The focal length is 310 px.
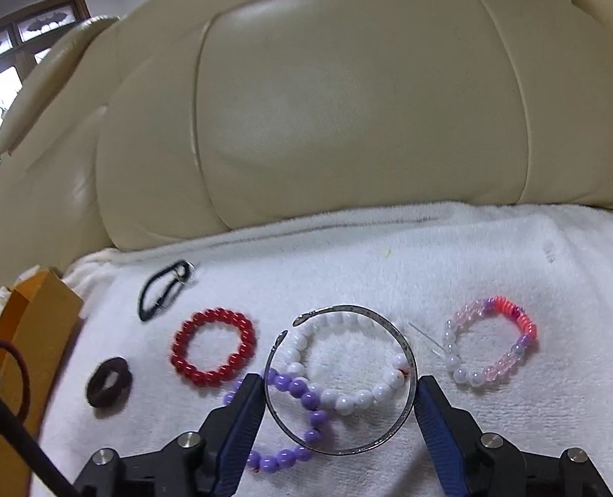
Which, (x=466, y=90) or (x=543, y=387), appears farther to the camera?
(x=466, y=90)

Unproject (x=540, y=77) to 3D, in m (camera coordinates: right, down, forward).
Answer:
(0.188, -0.158, 0.178)

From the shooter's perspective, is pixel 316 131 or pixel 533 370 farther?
pixel 316 131

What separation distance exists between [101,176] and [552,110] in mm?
522

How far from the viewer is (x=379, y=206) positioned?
0.242 meters

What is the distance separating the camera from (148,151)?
11.52 inches

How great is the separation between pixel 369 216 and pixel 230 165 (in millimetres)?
125

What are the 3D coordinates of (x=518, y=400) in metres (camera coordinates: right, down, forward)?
(0.099, 0.068, 0.107)

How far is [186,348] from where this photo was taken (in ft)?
0.639

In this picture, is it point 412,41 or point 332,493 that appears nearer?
point 332,493

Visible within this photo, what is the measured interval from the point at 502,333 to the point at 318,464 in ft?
0.382

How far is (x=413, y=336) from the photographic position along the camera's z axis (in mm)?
153

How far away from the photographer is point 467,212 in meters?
0.216

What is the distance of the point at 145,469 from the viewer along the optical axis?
6.1 cm

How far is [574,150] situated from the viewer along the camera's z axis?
0.185m

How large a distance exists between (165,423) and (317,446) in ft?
0.321

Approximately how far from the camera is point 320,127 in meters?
0.230
